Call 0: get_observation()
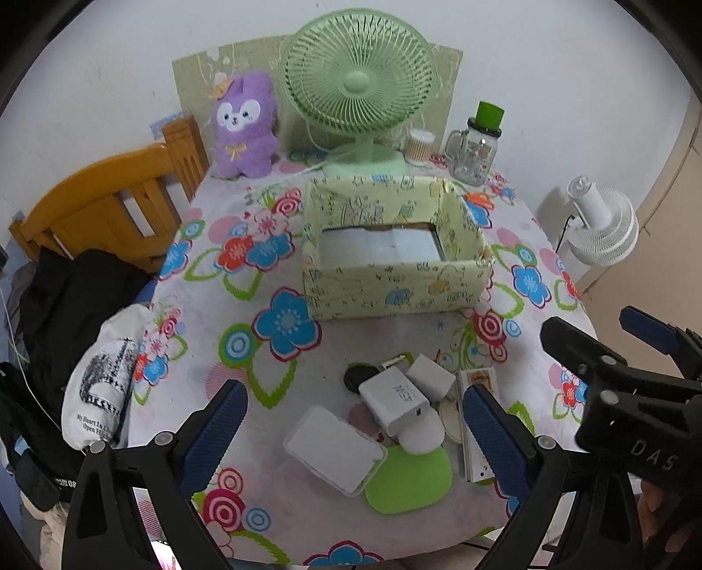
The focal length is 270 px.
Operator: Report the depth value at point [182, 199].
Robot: 22.4 in
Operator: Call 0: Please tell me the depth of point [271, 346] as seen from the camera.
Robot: 11.8 in
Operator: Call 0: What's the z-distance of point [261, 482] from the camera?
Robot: 8.7 in
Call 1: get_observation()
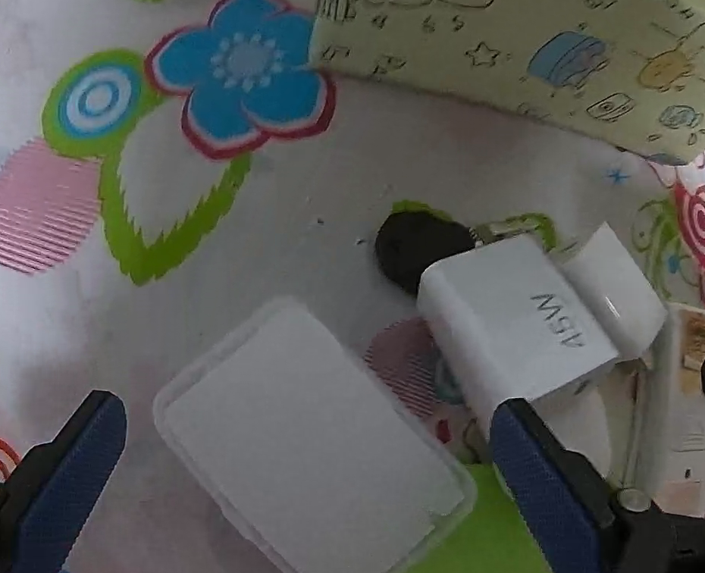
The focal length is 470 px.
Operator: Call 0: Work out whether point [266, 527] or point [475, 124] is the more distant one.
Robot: Point [475, 124]
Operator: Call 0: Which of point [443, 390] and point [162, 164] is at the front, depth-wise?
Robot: Point [443, 390]
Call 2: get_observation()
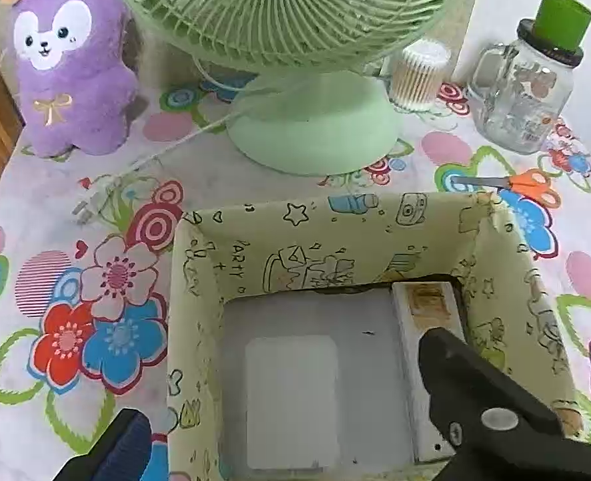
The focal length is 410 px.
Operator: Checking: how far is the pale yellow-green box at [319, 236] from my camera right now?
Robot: 9.2 in
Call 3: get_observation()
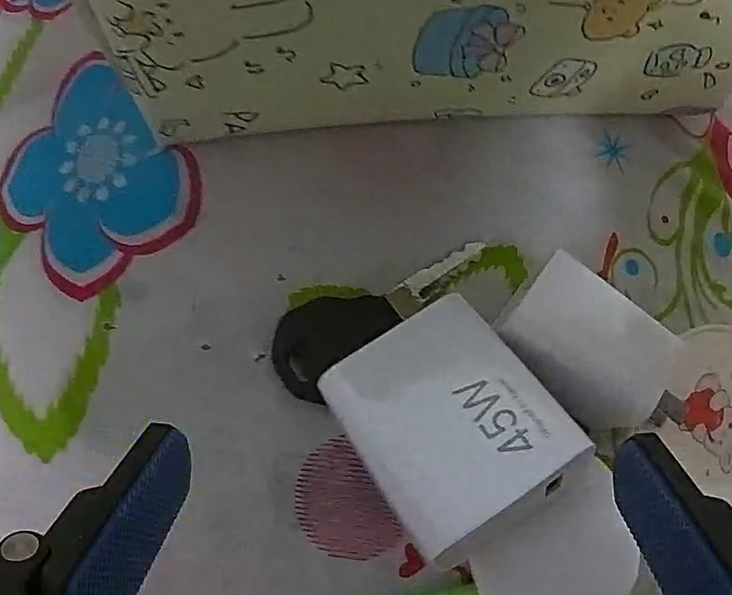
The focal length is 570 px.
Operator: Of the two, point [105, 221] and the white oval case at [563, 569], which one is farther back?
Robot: Point [105, 221]
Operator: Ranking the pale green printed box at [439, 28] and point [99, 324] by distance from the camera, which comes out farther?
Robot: Point [99, 324]
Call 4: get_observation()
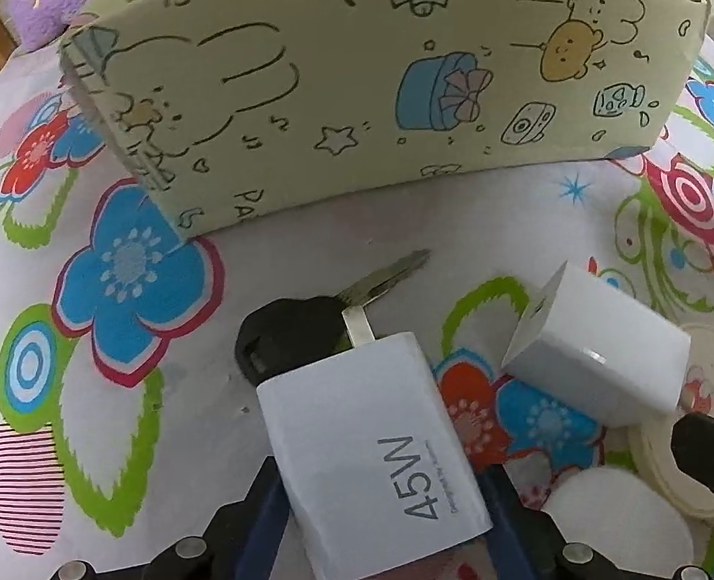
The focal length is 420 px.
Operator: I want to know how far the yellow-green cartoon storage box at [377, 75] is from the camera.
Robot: 4.1 in
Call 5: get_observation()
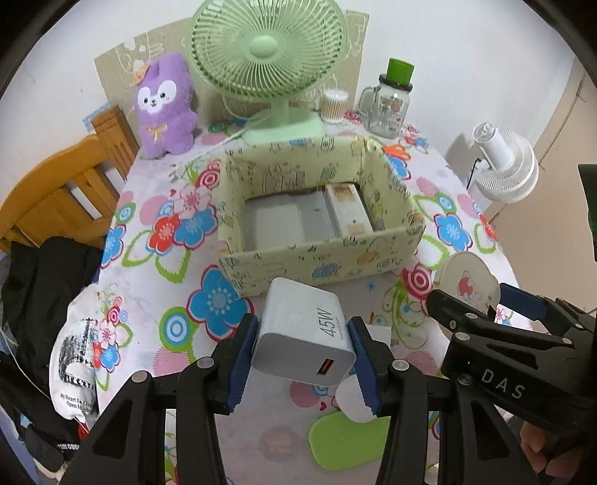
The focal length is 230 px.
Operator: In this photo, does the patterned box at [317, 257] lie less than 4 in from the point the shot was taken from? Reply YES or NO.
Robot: NO
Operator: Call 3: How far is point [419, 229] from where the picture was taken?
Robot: 7.0 in
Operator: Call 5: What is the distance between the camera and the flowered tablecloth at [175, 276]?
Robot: 10.7 in
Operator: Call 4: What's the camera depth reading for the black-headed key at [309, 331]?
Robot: 5.2 in
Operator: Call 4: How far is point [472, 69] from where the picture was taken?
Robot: 4.2 in
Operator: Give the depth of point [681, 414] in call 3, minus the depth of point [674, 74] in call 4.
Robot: 1.9 in
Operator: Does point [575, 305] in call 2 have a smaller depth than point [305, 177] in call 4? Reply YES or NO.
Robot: NO
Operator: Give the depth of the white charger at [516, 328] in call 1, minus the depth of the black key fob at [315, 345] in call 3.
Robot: -1.3 in
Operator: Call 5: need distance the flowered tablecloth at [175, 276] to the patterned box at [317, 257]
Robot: 7.8 in
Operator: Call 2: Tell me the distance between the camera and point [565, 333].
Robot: 11.2 in
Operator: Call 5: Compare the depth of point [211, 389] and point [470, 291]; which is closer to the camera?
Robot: Point [211, 389]
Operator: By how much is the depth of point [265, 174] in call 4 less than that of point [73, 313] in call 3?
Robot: 1.5 in
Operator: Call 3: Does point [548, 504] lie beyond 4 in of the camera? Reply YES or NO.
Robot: YES
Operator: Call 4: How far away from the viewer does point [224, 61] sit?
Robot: 3.5 in
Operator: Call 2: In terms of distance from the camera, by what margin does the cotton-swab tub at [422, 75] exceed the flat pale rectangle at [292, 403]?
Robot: 7.2 in
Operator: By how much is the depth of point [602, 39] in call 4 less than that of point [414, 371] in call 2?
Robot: 5.6 in
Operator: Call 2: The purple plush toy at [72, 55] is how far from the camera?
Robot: 12.2 in
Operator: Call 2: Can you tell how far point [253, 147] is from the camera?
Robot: 15.0 in
